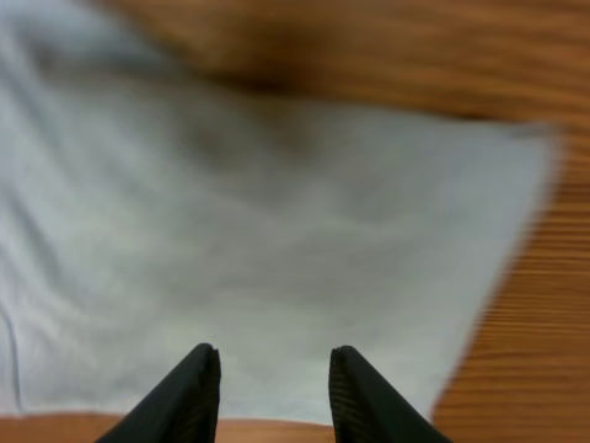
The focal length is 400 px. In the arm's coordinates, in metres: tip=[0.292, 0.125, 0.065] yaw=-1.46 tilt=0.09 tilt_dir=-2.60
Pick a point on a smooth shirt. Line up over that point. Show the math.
Smooth shirt: at (228, 211)
Spot straight below the gripper: (267, 215)
Gap right in the picture ≈ -0.016 m
Gap up in the picture ≈ 0.003 m
Picture right, in the arm's axes = (cos(yaw), sin(yaw)) = (cos(-1.46), sin(-1.46)) = (0.111, -0.994)
Picture up, in the arm's axes = (-sin(yaw), cos(yaw)) = (0.994, 0.111)
Move = gap right · picture right + gap up · picture up = -0.016 · (0.111, -0.994) + 0.003 · (0.994, 0.111) = (0.001, 0.016) m
Target = tip + move = (0.292, 0.125) + (0.001, 0.016) = (0.293, 0.141) m
Length of the move = √(0.001² + 0.016²) = 0.016 m
Already lined up (within 0.02 m)? 0.016 < 0.02, so yes
